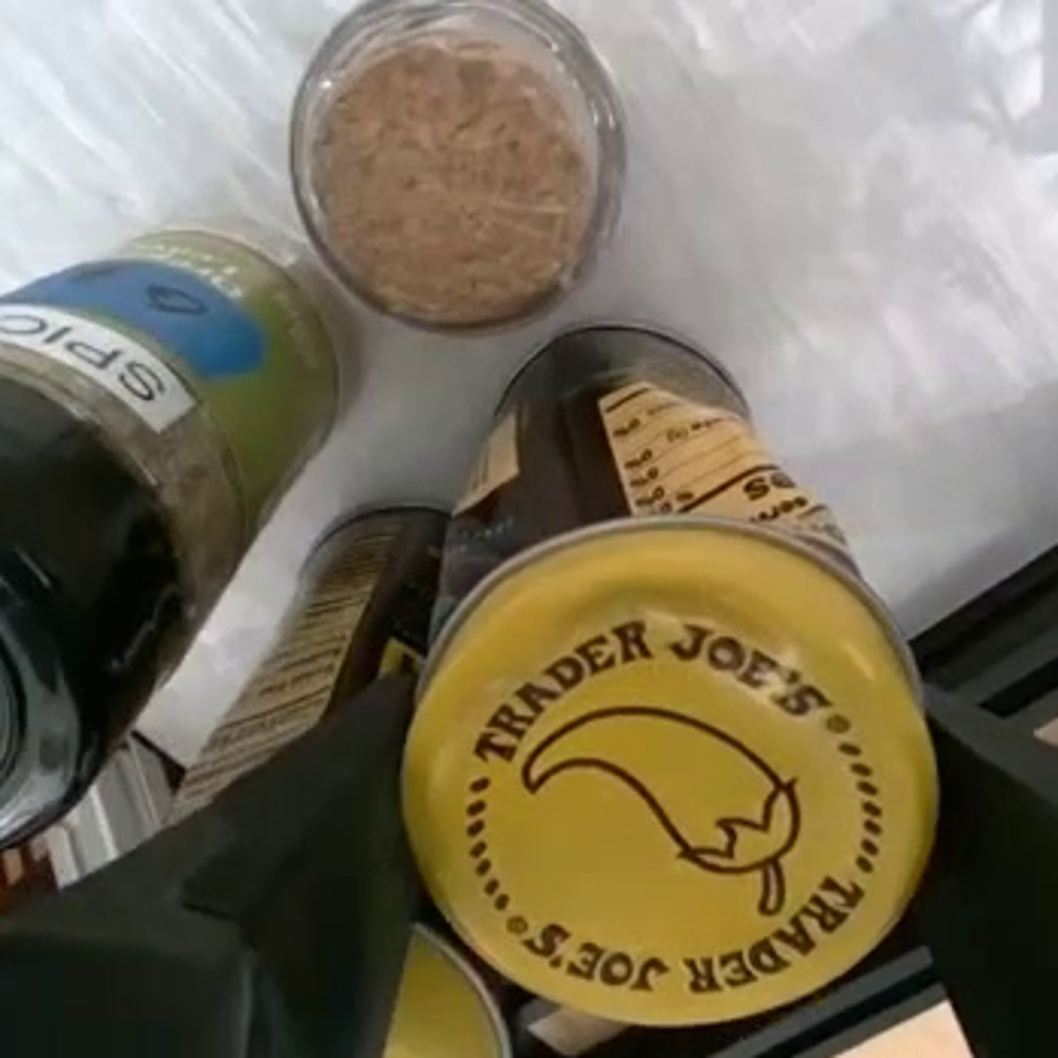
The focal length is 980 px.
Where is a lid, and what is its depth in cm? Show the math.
Pixel: (674, 786)
Edge pixels: (404, 771), (932, 771)
Apparent span = 932 - 404 = 528 px
Physical span ~ 4.5 cm
Distance = focal length * physical span / apparent span = 980 * 4.5 / 528 = 8.4 cm
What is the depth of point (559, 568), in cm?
8.4
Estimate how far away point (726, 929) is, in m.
0.088
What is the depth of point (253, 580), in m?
0.196
